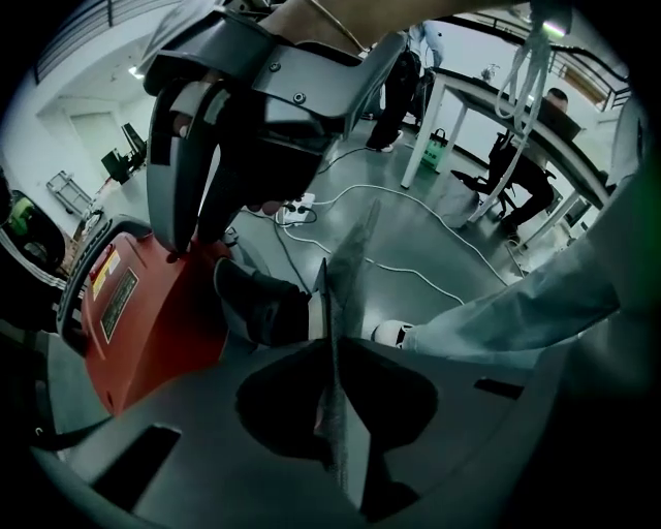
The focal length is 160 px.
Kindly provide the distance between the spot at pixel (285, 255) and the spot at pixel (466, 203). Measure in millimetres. 984 millimetres
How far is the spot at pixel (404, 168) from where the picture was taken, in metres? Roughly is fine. 1.22 metres
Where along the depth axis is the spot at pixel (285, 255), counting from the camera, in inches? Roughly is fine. 25 inches
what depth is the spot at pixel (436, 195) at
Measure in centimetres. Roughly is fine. 103 centimetres
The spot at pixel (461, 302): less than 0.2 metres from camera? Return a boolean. false
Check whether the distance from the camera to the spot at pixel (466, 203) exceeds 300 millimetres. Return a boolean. true
